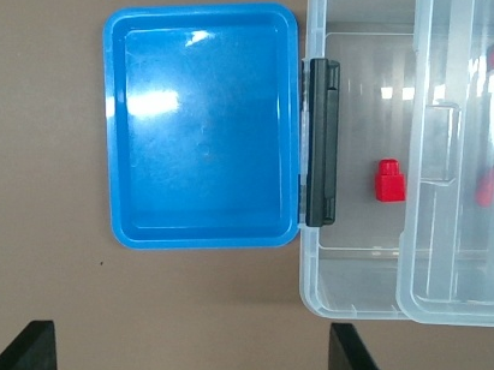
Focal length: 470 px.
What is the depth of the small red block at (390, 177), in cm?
64.9
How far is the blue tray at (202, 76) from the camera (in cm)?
64.0
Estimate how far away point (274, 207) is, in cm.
67.1
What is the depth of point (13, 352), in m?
0.126
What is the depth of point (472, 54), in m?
0.454
